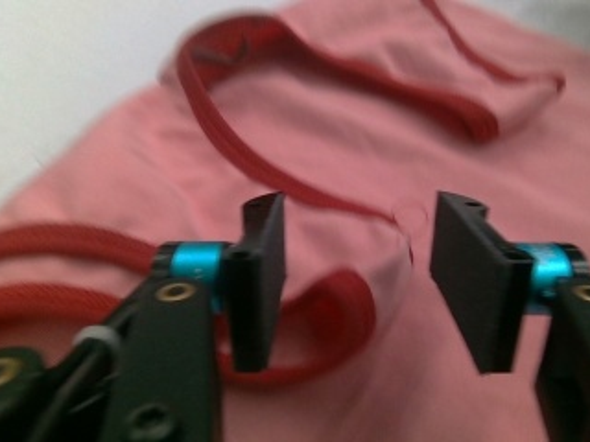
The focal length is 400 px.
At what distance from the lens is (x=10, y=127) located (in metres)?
0.183

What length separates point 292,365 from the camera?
4.75 inches

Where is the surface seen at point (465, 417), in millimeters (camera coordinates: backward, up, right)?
(-114, -58, 51)

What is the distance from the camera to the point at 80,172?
160 mm

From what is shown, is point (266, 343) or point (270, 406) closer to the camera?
point (266, 343)

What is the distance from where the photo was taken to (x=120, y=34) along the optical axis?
9.10 inches

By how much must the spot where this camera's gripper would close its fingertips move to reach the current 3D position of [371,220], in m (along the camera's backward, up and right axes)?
(-0.035, 0.008, 0.011)

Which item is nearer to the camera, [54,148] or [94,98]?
[54,148]

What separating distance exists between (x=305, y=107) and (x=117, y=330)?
0.149m

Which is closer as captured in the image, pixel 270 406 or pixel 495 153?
pixel 270 406

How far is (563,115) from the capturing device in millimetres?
196

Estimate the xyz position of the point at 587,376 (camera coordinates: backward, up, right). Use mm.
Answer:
(-55, -23, 43)

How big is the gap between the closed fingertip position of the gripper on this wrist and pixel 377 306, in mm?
23

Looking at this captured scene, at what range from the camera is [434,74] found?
7.57 inches

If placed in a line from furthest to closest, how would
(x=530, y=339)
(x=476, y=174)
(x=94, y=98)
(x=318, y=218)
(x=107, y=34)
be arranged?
(x=107, y=34), (x=94, y=98), (x=476, y=174), (x=318, y=218), (x=530, y=339)

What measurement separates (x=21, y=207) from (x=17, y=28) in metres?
0.139

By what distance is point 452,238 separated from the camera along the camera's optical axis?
9.4 centimetres

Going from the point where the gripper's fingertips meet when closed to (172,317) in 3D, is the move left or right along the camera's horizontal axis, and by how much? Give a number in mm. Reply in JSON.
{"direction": "left", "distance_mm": 38}

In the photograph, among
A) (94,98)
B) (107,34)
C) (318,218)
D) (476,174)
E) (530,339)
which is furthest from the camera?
(107,34)

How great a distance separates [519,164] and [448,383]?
10.9 centimetres

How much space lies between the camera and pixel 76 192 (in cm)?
15.1

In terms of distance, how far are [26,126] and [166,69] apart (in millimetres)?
66

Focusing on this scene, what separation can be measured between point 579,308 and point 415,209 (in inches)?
3.88

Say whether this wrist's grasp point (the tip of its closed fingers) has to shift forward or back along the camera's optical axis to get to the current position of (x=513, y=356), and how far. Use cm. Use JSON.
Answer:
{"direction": "back", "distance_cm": 3.5}

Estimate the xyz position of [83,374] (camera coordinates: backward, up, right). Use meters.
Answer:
(-0.062, -0.023, -0.031)

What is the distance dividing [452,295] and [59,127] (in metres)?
0.178

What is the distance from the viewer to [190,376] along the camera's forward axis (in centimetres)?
5.3
